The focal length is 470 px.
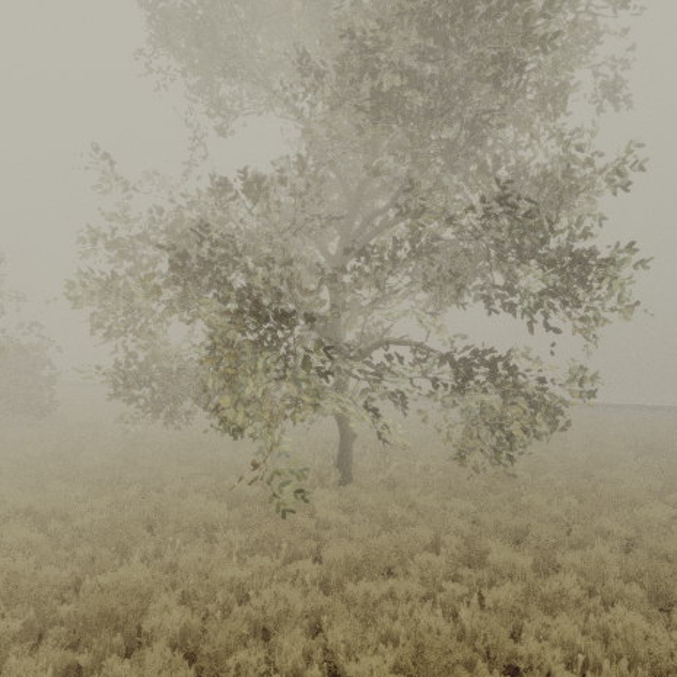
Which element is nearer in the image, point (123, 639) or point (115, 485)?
point (123, 639)

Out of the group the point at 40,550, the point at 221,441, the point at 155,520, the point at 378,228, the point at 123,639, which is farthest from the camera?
the point at 221,441

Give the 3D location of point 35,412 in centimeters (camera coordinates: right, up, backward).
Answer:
(-1161, -279, -1928)

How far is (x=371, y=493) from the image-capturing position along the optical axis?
11457 millimetres

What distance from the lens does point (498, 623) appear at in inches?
235

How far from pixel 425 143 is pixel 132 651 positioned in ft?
30.6

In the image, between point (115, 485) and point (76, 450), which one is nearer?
point (115, 485)

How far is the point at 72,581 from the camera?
23.9ft

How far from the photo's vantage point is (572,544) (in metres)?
8.51

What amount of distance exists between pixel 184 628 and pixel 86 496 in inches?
250

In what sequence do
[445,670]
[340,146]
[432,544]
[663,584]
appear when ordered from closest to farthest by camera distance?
[445,670] → [663,584] → [432,544] → [340,146]

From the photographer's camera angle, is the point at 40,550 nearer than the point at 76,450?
Yes

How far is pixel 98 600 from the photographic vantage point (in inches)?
228

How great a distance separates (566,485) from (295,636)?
9.06m

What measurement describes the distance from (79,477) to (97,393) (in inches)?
808

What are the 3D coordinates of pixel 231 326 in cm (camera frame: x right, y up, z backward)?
(-157, 21, -715)

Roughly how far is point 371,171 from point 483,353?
4.42 metres

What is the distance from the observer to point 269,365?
673 centimetres

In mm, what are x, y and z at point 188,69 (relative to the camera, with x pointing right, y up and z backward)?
(-3973, 7284, -12559)

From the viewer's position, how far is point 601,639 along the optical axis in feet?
19.3

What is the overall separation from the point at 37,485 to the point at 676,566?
44.8 feet

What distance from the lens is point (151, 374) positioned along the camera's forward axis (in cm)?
1370

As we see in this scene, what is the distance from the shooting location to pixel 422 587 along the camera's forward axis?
6717 mm
